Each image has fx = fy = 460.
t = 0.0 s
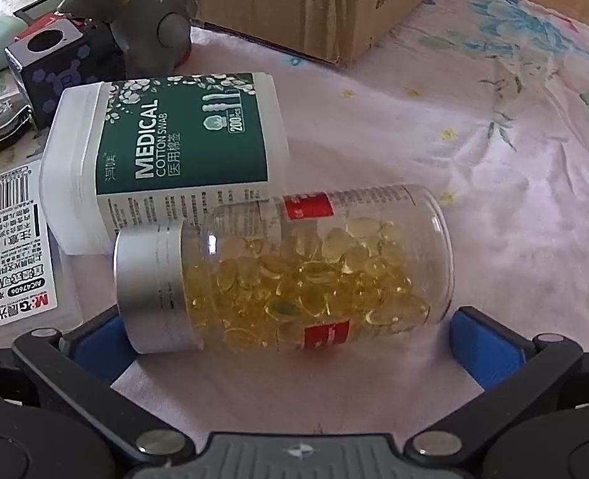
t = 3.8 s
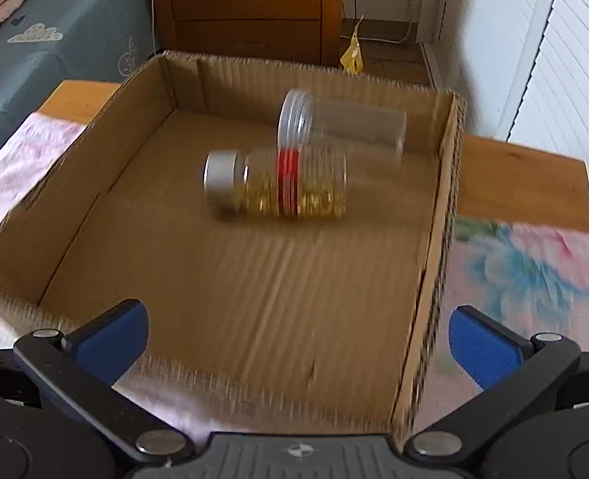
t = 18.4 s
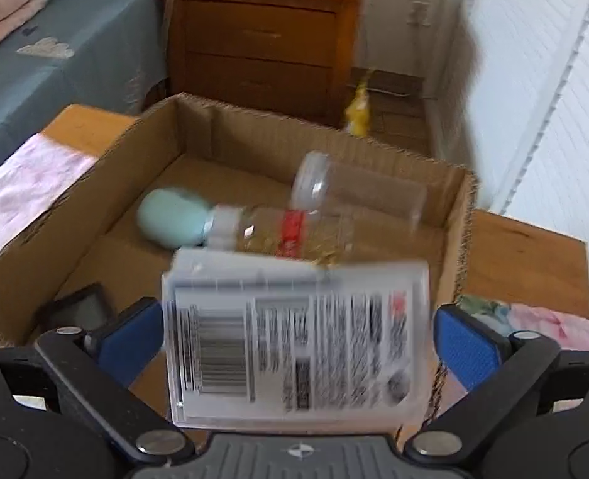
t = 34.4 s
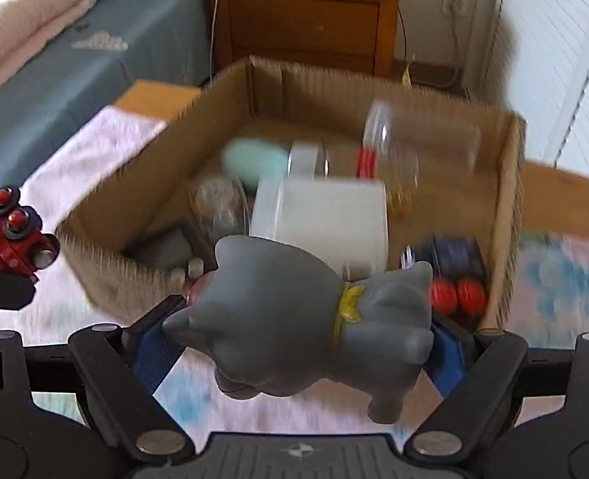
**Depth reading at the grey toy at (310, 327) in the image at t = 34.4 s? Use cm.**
11.7 centimetres

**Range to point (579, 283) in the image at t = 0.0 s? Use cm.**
15.9 centimetres

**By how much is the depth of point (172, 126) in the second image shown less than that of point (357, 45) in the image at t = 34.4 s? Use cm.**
70.0 centimetres

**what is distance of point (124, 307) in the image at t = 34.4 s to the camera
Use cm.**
27.6 centimetres

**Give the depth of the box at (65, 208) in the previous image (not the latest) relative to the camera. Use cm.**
28.5 centimetres

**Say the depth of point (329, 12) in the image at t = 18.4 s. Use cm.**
97.1 centimetres

